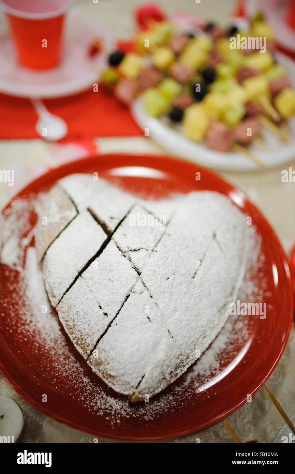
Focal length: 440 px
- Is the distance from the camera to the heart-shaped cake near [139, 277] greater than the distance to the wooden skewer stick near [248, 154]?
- no
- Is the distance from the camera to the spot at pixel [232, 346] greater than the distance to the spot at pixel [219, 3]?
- no
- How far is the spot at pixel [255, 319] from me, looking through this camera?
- 431mm
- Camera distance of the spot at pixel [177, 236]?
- 429mm
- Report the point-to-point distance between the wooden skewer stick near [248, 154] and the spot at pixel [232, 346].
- 241mm
